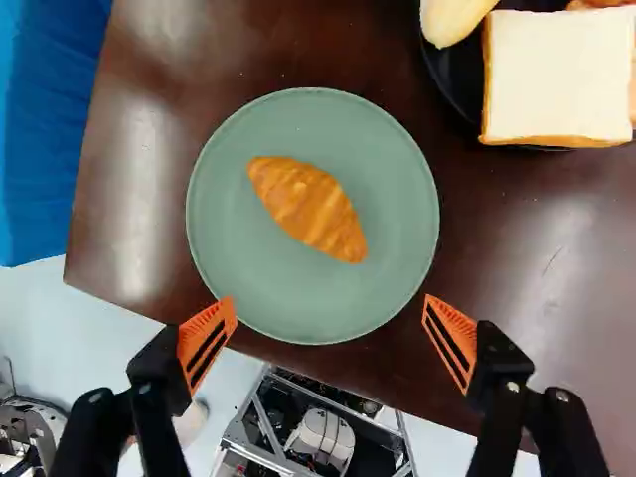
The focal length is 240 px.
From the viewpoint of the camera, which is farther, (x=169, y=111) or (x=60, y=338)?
(x=60, y=338)

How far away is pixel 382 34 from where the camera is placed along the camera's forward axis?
0.744ft

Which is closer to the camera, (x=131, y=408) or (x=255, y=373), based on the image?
(x=131, y=408)

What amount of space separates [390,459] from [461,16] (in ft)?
3.334

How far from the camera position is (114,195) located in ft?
0.906

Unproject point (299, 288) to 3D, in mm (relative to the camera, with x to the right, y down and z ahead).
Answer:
(-31, 45, 262)

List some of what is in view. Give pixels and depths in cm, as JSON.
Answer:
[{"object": "banded croissant", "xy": [309, 209], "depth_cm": 21.0}]

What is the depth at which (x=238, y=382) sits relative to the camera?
3.760 ft

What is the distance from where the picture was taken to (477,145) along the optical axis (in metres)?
0.234

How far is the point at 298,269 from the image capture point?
25.9 cm

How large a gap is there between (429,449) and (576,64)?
1433 millimetres

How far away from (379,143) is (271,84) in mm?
127

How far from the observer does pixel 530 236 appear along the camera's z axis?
0.240 meters

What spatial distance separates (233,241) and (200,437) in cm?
151.7

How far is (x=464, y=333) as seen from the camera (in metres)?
0.132

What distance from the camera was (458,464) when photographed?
3.516 feet

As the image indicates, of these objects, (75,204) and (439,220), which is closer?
(439,220)

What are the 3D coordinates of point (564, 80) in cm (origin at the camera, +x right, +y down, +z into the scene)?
(19.1, -13.4, 18.2)
